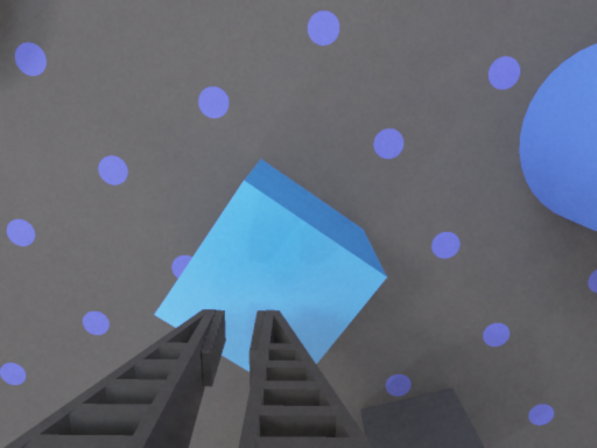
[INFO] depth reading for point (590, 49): 16.2 centimetres
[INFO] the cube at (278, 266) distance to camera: 13.6 centimetres
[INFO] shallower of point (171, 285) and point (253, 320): point (253, 320)
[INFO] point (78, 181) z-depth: 18.5 centimetres
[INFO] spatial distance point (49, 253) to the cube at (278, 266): 12.1 centimetres
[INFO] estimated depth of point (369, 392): 21.2 centimetres
